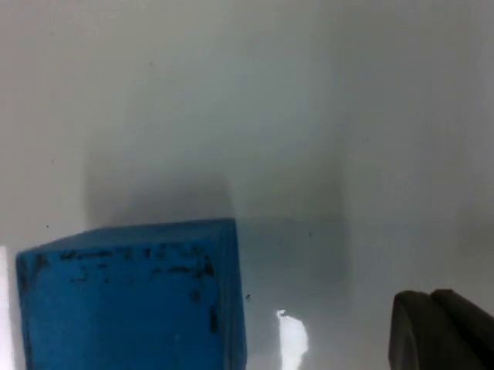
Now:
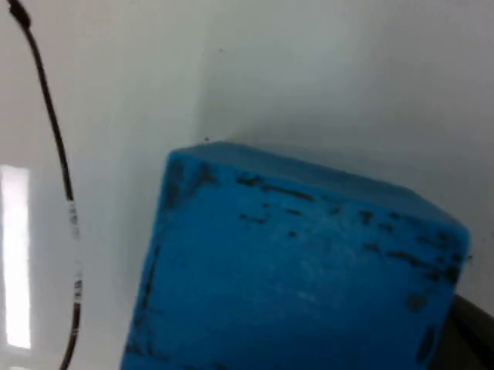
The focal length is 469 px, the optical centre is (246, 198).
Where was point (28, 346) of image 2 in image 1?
out of view
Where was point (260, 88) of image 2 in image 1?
[87, 174]
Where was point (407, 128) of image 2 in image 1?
[194, 193]
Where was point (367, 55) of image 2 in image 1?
[158, 144]
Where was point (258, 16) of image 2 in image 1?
[80, 123]
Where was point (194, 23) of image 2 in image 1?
[34, 132]
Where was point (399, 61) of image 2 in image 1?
[181, 147]
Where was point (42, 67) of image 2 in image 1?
out of view
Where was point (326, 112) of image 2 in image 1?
[137, 187]
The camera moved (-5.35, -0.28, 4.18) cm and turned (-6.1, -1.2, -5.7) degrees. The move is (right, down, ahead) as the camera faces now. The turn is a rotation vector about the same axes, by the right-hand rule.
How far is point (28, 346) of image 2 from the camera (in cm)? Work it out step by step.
Same point in image 1: out of view, so can't triangulate
Depth by eye ≈ 14.2 cm
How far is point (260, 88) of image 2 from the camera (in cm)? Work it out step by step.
Same point in image 1: (87, 174)
Lens distortion: small
Without the rotation = (87, 174) rotated by (6.1, 1.2, 5.7) degrees = (102, 109)
Parallax in x = 102 - 260 = -158 px
Pixels from centre = 102 - 246 = -144 px
Depth = (focal length · move right - pixels from centre · move ahead) / parallax = (469 · (-5.35) - (-144) · 4.18) / (-158) = (-2509.15 - (-601.92)) / (-158) = -1907.23 / (-158) = 12.1 cm
